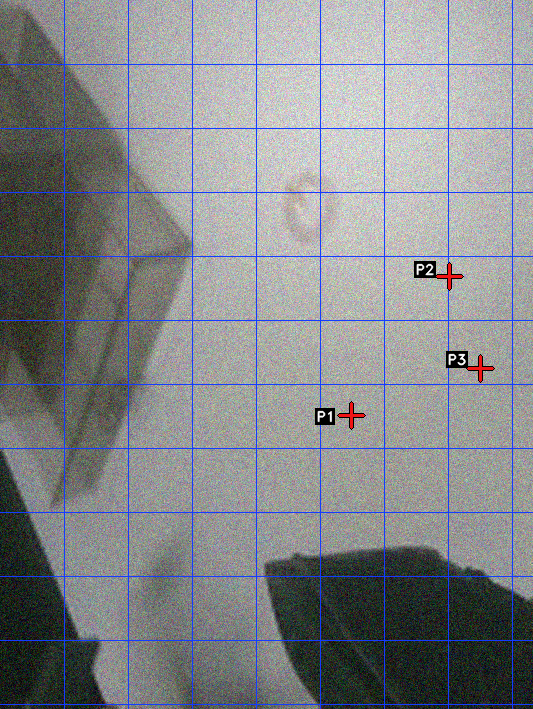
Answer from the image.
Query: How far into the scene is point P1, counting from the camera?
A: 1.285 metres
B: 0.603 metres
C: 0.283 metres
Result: C
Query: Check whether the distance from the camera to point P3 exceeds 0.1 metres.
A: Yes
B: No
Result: A
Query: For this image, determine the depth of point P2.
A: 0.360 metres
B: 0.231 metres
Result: B
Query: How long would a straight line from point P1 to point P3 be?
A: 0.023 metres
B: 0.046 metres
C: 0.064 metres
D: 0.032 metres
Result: C
